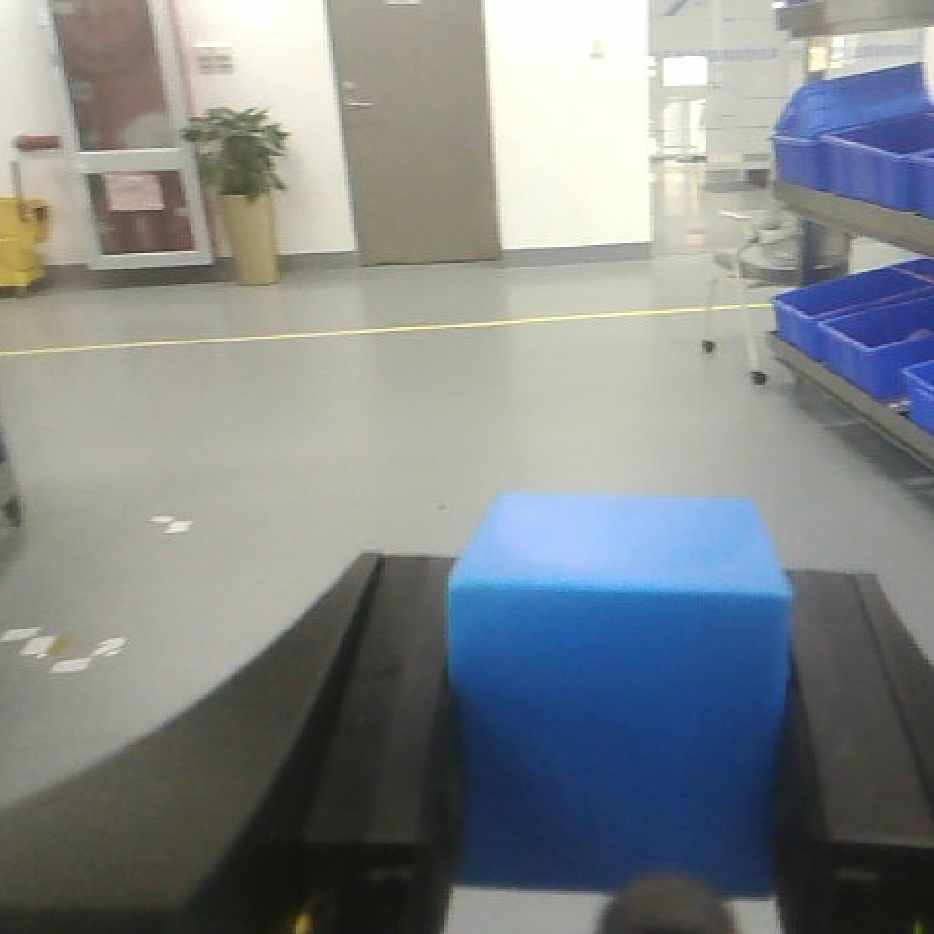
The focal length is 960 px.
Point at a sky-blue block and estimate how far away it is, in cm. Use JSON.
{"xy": [619, 623], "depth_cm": 9.0}
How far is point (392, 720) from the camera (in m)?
0.087
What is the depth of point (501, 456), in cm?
291.0
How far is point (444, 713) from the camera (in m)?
0.090
